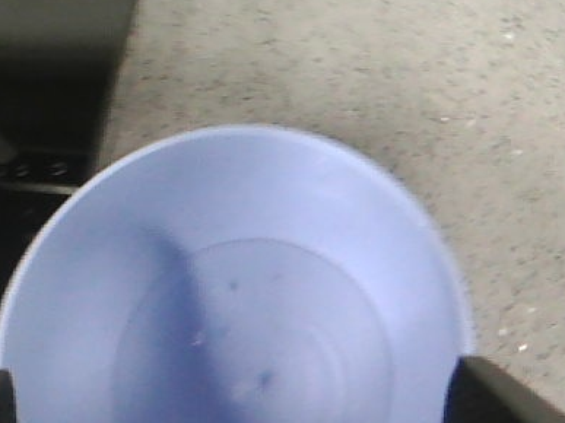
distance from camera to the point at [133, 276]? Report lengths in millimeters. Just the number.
272
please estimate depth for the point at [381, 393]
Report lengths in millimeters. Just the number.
258
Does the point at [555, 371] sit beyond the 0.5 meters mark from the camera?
no
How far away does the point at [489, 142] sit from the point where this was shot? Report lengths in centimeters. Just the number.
31.2
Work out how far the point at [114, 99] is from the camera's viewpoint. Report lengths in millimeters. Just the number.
344
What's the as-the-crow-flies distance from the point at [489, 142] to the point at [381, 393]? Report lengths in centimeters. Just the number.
12.1
